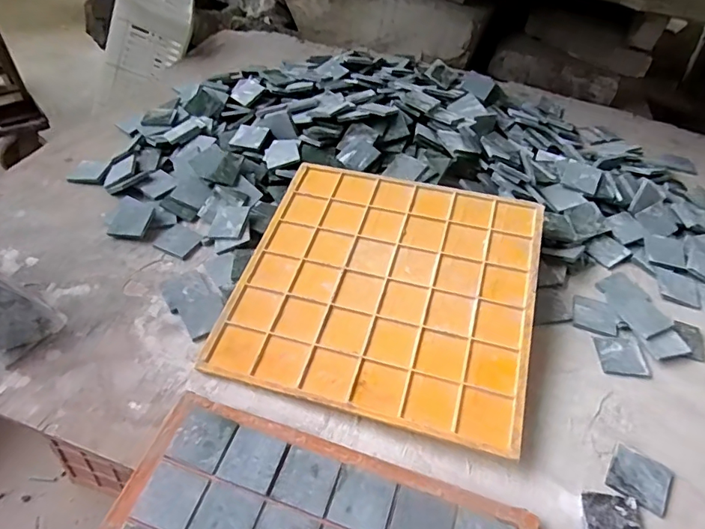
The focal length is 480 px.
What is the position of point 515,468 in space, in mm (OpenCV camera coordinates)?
(151, 189, 444)

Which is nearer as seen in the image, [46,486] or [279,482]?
[279,482]

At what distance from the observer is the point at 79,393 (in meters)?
0.475

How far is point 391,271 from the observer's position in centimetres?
56.0

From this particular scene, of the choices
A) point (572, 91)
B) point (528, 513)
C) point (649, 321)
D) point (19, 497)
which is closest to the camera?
point (528, 513)

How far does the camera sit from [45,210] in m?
0.620

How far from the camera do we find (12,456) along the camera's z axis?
0.847m

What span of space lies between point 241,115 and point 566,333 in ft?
1.892

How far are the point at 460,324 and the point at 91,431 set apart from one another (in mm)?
380

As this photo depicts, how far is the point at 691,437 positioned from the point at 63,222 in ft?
2.454

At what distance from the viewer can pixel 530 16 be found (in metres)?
1.022

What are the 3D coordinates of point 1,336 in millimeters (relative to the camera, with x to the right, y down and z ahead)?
(-348, 72, 476)

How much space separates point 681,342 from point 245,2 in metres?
1.109

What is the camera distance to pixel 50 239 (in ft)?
1.950

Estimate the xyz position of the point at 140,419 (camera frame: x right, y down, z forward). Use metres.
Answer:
(-0.205, 0.151, 0.466)

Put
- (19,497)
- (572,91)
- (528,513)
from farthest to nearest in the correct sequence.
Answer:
1. (572,91)
2. (19,497)
3. (528,513)

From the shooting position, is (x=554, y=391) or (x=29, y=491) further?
(x=29, y=491)

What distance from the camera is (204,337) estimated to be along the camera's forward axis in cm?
52.9

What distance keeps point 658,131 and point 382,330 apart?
73.4cm

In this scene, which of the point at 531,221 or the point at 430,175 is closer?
the point at 531,221

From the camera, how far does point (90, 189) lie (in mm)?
661

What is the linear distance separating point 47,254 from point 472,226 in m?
0.516

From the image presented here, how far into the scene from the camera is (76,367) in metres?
0.493
